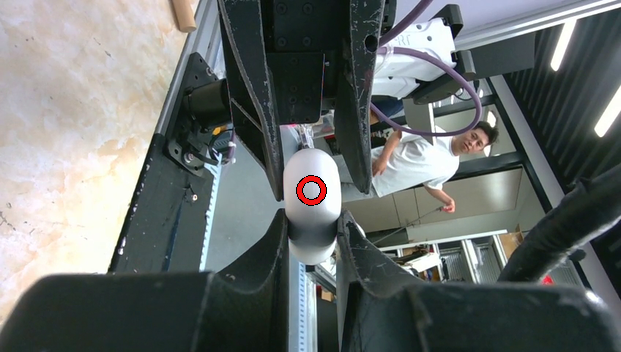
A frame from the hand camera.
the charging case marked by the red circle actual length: 0.051 m
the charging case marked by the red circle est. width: 0.023 m
